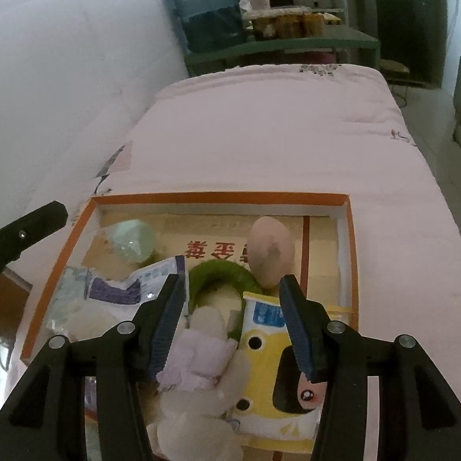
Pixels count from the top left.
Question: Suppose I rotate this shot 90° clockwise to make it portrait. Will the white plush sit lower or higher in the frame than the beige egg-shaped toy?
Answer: higher

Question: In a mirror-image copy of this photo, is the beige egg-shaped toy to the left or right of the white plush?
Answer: left

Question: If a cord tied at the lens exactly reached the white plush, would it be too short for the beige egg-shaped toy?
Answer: yes

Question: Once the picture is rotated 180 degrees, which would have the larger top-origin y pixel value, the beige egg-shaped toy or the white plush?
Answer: the beige egg-shaped toy

